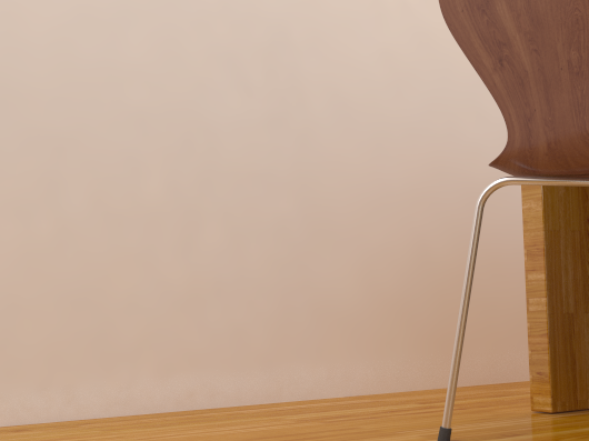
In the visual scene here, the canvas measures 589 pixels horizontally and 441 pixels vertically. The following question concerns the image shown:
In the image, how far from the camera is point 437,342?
2.30 metres

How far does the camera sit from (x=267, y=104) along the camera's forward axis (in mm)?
2120

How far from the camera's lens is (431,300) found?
230cm

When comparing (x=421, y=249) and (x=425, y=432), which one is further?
(x=421, y=249)

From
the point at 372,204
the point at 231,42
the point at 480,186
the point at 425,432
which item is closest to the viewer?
the point at 425,432

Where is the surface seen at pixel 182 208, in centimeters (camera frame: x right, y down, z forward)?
(-23, -2, 199)

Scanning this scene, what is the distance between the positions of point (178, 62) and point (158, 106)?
0.34ft

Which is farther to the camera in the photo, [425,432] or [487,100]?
[487,100]

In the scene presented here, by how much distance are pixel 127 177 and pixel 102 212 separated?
0.09 m

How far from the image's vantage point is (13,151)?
5.97ft

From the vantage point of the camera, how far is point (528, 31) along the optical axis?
128cm

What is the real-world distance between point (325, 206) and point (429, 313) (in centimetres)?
37

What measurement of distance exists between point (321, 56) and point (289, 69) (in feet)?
0.30

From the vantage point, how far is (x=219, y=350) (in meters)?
2.00

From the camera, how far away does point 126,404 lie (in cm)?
188

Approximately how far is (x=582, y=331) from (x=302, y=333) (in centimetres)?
62

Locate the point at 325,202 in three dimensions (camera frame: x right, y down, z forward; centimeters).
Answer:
(7, -4, 217)

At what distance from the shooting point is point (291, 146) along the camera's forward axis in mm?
2140

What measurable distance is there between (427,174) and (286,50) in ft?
1.49

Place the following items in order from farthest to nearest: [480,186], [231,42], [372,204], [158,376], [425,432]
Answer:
[480,186]
[372,204]
[231,42]
[158,376]
[425,432]

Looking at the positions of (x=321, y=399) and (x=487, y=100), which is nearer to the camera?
(x=321, y=399)

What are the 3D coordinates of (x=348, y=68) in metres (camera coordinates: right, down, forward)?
(0.12, -0.34, 2.24)

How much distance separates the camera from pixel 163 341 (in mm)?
1937
